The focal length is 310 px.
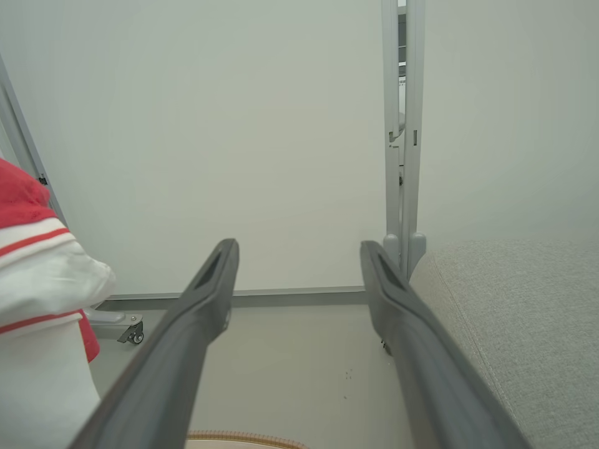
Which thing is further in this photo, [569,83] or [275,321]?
[275,321]

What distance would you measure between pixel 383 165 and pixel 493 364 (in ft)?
1.742

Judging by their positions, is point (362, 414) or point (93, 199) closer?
point (362, 414)

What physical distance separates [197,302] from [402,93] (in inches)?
29.15

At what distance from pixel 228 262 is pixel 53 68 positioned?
3.173 ft

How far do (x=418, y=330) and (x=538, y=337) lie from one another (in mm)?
327

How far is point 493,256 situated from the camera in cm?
45.1

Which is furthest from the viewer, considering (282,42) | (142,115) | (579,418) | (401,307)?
(142,115)

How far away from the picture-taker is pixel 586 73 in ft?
2.089

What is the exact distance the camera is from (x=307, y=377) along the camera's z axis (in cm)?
70.9

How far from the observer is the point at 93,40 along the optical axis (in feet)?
2.294

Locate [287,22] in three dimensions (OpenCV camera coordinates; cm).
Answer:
(-2.7, -44.2, 65.8)

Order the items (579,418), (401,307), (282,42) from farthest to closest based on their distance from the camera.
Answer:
(282,42)
(579,418)
(401,307)

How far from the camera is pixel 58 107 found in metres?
0.769

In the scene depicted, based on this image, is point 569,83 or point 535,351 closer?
point 535,351

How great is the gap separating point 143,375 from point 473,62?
0.810m

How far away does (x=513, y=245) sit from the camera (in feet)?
1.536

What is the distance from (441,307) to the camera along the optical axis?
0.421 m

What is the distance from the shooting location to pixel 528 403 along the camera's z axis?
0.860 feet

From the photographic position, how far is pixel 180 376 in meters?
0.065

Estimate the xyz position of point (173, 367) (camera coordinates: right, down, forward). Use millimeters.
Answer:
(-27, 31, 64)

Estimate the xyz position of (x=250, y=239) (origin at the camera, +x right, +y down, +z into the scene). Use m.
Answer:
(-0.141, 0.044, 0.868)

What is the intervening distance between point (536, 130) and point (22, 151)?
129.4cm
